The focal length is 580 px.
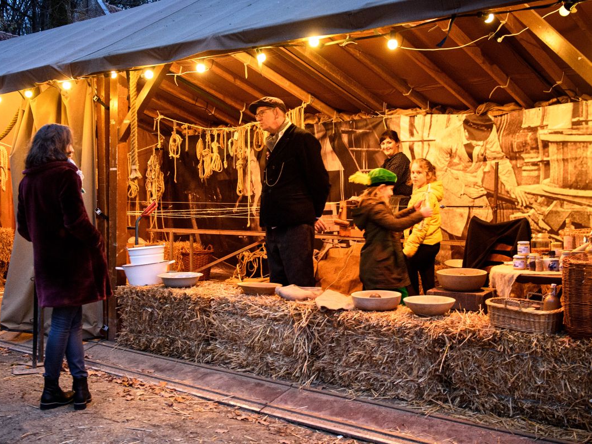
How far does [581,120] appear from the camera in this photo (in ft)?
19.9

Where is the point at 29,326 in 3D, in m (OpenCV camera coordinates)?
(-2.40, 0.94, 5.13)

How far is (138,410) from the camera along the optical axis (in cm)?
347

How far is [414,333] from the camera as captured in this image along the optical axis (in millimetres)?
3449

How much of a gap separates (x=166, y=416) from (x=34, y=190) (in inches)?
61.0

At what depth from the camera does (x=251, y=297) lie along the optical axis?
4.26 m

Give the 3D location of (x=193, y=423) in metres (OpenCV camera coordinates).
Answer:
(-0.59, 1.15, 3.29)

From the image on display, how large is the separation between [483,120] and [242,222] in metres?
3.88

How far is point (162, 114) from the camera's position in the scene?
8736 mm

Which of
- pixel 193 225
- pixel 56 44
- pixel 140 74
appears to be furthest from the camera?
pixel 193 225

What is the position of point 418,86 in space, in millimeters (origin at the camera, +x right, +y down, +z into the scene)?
(1395, -1546, 6624)

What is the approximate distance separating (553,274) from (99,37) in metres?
4.46

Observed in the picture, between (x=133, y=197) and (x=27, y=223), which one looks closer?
(x=27, y=223)

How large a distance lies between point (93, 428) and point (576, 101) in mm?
5531

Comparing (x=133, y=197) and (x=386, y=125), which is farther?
(x=133, y=197)

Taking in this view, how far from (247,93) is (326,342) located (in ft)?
15.2

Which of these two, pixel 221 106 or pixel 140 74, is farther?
pixel 221 106

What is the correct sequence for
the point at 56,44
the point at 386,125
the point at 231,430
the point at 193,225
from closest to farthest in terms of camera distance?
1. the point at 231,430
2. the point at 56,44
3. the point at 386,125
4. the point at 193,225

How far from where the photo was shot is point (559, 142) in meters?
6.22

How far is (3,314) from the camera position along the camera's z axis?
5139 millimetres

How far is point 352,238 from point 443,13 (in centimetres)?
375

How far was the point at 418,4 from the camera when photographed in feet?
10.1

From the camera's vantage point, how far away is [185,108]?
843 centimetres
